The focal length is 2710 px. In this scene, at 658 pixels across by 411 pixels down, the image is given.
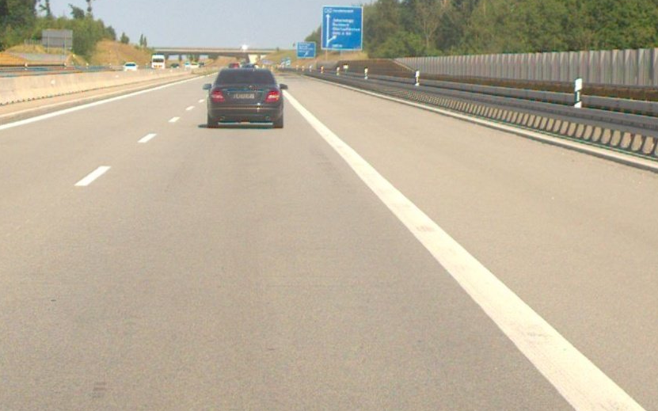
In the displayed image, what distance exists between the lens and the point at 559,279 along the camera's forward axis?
62.1 ft

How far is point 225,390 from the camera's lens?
41.4 ft

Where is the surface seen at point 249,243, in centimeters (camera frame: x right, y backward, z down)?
(-66, -2244, 31)

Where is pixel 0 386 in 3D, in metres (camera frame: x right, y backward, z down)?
(-1.54, -12.78, 0.84)

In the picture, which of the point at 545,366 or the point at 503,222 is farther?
the point at 503,222

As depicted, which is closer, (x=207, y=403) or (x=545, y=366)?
(x=207, y=403)

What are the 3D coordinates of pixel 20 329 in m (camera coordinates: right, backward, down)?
(-1.75, -15.45, 0.70)

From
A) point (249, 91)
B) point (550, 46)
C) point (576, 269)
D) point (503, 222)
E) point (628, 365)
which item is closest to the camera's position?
point (628, 365)

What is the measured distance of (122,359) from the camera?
13.9 meters

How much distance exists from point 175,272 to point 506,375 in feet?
20.9

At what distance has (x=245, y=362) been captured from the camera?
14.0 metres

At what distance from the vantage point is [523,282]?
18.7 m

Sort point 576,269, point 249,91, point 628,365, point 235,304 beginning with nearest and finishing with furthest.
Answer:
point 628,365 < point 235,304 < point 576,269 < point 249,91

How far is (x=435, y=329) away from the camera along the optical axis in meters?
15.5

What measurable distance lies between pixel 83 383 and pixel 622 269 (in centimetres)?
770

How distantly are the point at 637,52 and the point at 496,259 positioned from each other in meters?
38.0

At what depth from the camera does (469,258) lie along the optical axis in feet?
68.6

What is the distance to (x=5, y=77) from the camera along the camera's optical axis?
251 feet

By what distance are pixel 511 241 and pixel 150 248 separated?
3077 millimetres

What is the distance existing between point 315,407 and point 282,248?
9884mm

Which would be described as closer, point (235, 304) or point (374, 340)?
point (374, 340)

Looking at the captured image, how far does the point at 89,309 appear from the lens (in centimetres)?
1669

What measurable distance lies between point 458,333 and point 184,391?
3058 mm
